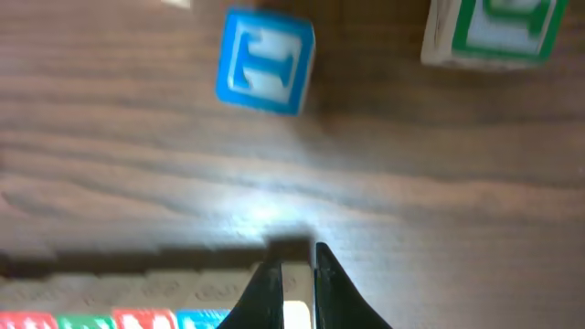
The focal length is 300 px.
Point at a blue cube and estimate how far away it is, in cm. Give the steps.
Position in the image: (265, 62)
Edges: (219, 53), (311, 68)
Size in the image = √((311 - 219)² + (68 - 53)²) = 93 px
True size ≈ 3.2 cm
Distance = focal length × true size / size in the image = 300 × 3.2 / 93 = 10.3 cm
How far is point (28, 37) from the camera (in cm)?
13.8
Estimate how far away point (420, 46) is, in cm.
12.2
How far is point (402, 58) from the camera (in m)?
0.124
